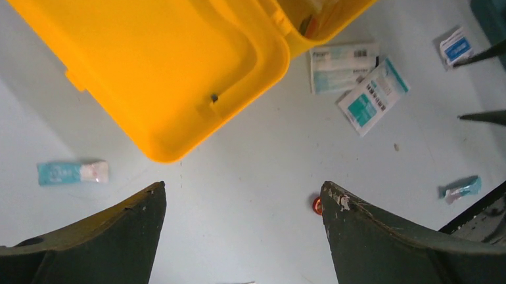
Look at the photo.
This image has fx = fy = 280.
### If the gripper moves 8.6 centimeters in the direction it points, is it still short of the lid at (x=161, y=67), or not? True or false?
True

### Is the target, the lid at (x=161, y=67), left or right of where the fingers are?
Left

